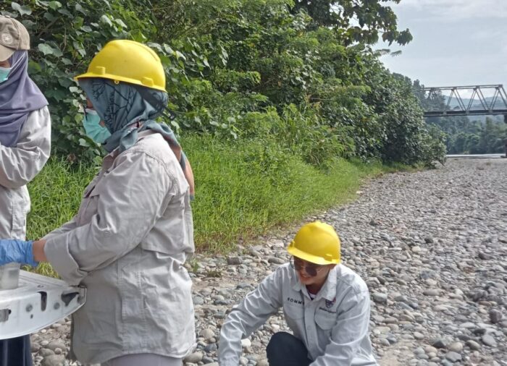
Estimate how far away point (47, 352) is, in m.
3.150
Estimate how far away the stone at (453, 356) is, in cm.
348.4
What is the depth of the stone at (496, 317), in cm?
410.9
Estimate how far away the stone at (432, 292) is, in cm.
483.2
